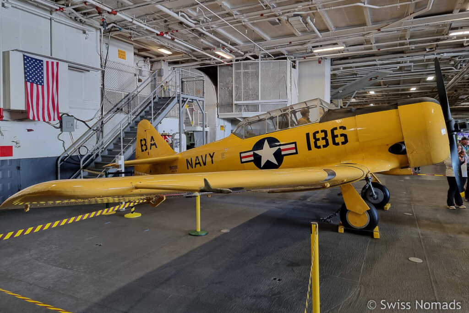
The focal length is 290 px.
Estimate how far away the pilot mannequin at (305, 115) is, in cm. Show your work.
Edge pixels: (304, 107), (304, 124)
Actual size ~ 30.3 cm
Size in the image = 124 - 107 = 17 px
Distance = focal length * actual size / size in the image = 290 * 30.3 / 17 = 516.9 cm
